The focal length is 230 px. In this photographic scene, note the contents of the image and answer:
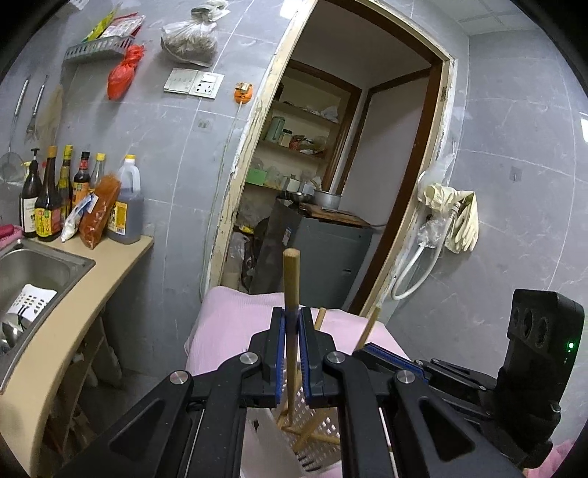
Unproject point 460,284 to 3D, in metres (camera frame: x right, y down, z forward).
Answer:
(0.656, 0.109, 0.687)

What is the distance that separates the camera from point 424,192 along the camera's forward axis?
763 millimetres

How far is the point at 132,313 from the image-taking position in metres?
0.71

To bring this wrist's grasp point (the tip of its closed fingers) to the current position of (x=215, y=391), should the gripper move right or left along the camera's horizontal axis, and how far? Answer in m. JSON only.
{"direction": "left", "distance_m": 0.024}

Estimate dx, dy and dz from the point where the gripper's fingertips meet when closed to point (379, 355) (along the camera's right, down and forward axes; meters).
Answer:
(0.064, 0.036, 0.011)

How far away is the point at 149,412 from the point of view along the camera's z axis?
0.05m

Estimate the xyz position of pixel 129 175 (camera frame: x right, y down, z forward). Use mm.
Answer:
(-448, -225, 482)

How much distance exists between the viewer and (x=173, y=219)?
0.64 m

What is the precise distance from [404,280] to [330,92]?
6.067 feet

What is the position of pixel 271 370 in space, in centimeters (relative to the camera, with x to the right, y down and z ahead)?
(-0.7, 4.0, 7.4)

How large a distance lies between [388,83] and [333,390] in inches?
79.01

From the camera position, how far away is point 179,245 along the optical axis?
67.5 centimetres

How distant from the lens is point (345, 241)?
1.25 m

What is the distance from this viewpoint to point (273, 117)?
1.72 metres

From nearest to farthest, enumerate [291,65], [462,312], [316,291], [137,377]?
[462,312]
[137,377]
[316,291]
[291,65]

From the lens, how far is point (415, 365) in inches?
5.36

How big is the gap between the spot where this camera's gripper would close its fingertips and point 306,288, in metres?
1.18

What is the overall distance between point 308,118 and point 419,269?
1.66 meters

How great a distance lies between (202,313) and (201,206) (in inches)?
13.95

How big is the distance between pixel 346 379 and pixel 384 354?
9.9cm

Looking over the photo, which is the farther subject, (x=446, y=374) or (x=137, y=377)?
(x=137, y=377)

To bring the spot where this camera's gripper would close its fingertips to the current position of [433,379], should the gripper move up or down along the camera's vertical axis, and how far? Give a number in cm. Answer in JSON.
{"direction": "down", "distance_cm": 6.5}

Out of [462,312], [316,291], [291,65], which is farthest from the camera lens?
[291,65]

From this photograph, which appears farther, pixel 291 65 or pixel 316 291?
pixel 291 65

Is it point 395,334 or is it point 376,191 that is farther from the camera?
point 376,191

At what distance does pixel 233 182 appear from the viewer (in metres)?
0.65

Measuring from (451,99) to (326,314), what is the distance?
3.576 ft
